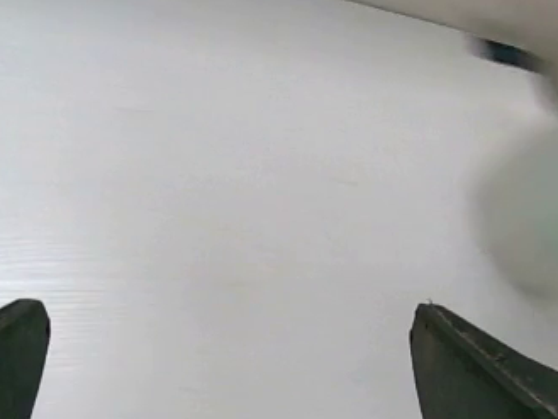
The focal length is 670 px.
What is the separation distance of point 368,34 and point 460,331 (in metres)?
0.622

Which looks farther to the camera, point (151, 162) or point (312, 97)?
point (312, 97)

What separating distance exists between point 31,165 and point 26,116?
3.8 cm

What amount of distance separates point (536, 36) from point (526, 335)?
0.402 metres

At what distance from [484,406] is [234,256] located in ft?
1.399

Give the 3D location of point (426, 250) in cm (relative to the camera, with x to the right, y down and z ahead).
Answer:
(14.2, 4.0, 64.8)

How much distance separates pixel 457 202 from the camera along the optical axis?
0.695m

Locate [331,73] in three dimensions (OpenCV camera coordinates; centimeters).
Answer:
(5.0, -13.1, 65.6)

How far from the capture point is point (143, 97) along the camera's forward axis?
0.528 m

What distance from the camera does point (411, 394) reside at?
575 millimetres

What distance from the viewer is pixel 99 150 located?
0.491 m

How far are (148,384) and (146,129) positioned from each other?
0.642 ft

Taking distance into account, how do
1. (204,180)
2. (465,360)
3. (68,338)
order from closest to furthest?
(465,360), (68,338), (204,180)

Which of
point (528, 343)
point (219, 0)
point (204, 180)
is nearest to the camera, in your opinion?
point (204, 180)

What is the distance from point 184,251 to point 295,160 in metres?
0.147

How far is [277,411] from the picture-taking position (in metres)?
0.497

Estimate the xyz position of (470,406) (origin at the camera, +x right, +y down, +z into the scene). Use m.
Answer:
(0.032, 0.033, 0.110)

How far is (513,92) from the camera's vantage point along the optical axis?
820 mm

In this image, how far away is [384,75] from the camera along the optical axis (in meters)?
0.698

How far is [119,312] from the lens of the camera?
0.457 meters

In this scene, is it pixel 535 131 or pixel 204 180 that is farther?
pixel 535 131

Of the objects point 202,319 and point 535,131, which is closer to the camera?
point 202,319

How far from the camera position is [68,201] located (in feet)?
1.525
